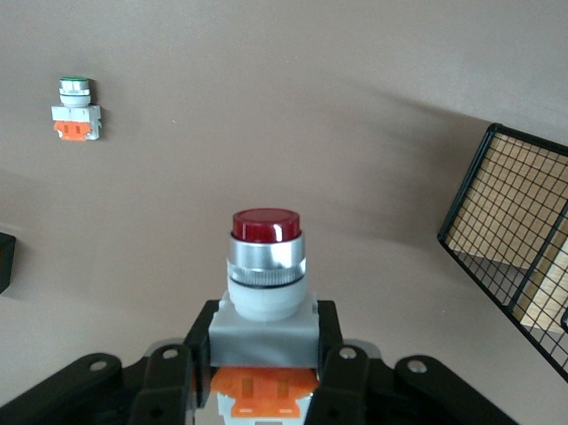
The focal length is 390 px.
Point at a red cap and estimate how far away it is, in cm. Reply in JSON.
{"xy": [260, 225], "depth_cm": 12.7}
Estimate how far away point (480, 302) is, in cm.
53.0
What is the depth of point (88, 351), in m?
0.527
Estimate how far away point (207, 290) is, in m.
0.503
